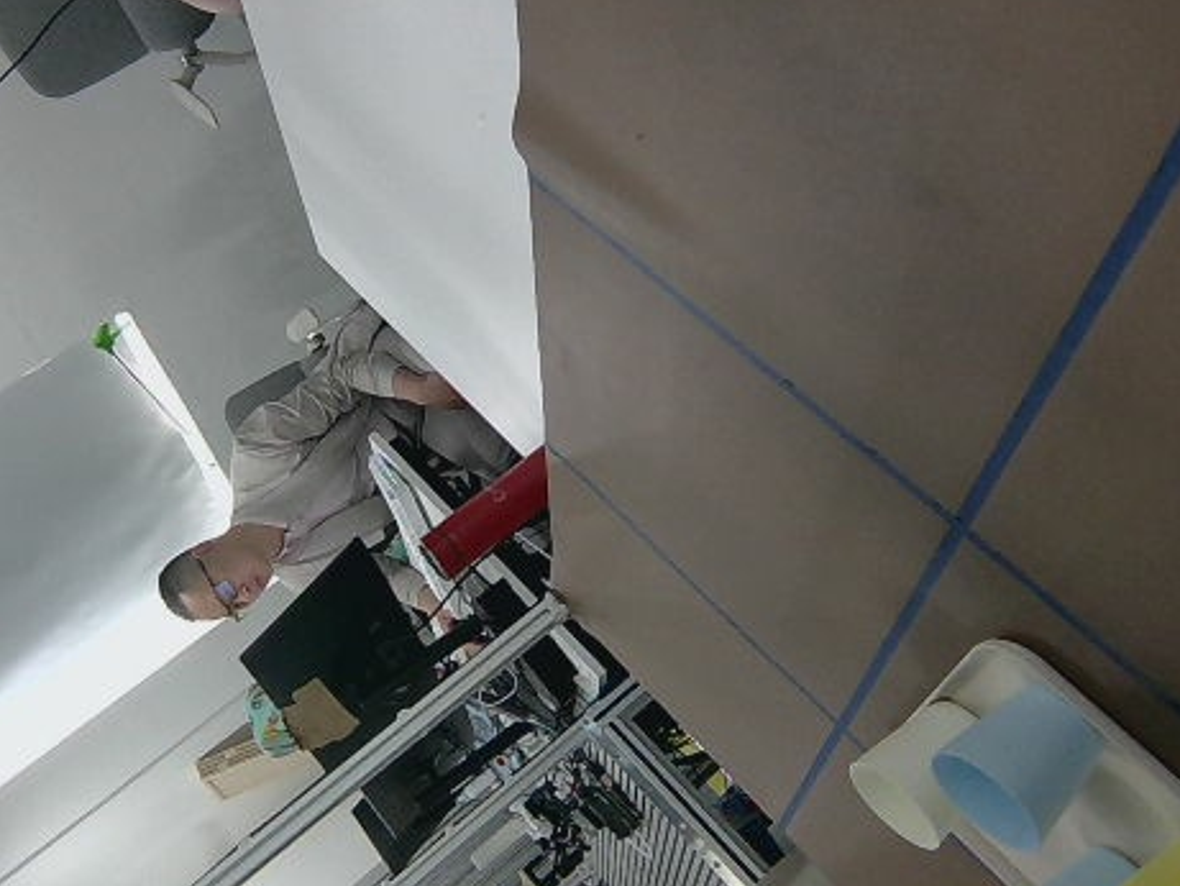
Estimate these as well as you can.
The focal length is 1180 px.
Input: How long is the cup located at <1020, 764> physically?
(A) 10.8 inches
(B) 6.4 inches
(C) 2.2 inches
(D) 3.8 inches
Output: (D) 3.8 inches
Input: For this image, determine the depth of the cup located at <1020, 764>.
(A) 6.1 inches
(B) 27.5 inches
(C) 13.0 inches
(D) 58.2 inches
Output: (B) 27.5 inches
